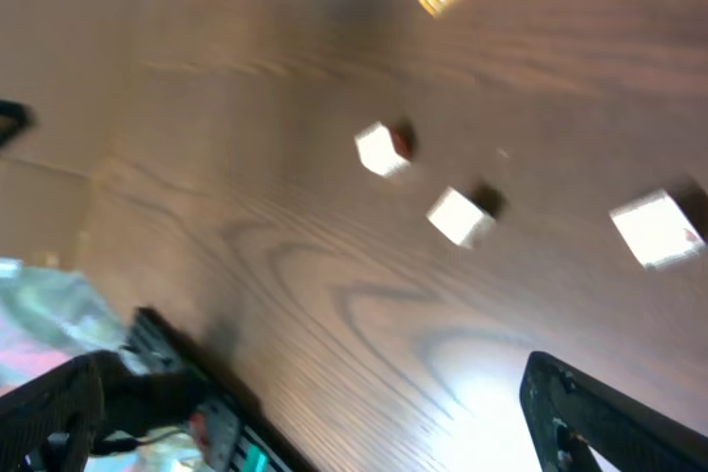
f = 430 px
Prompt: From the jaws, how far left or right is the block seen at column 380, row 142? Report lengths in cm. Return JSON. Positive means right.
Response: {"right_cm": 6.7}

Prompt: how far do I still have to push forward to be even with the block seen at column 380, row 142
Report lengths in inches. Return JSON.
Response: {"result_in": 12.0}

